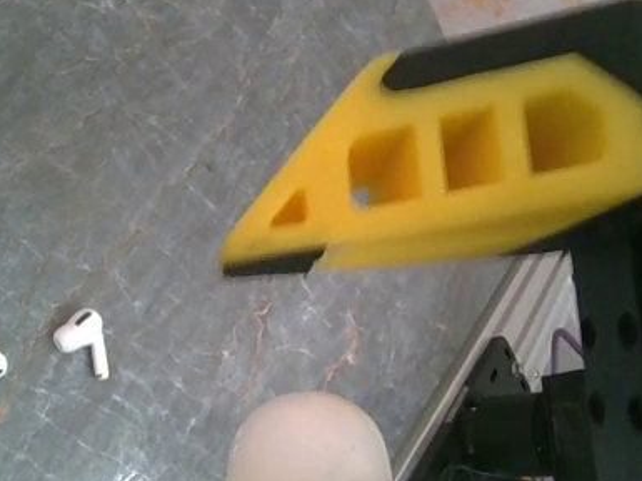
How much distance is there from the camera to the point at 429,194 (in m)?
0.092

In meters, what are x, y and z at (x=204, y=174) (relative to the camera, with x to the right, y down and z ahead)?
(-0.067, -0.037, 0.379)

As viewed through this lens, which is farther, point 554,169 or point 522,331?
point 522,331

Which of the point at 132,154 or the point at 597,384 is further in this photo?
the point at 132,154

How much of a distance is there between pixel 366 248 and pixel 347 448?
0.036 m

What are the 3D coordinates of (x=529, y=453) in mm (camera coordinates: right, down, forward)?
(148, 151, 456)

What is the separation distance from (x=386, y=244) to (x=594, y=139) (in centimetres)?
3.2

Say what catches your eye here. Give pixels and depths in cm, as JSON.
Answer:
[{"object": "pale case", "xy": [305, 450], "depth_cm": 7.4}]

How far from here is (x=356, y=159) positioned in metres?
0.105

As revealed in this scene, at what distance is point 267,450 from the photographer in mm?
75

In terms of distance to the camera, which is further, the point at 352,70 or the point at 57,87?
the point at 352,70

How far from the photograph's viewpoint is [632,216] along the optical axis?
0.364ft

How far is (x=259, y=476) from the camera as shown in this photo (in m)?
0.074

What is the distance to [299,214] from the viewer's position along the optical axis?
0.100m

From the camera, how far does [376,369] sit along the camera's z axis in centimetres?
44.8

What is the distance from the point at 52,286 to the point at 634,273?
0.249 meters

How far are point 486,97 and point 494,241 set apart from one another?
0.030 meters

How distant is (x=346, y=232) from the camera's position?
0.316ft
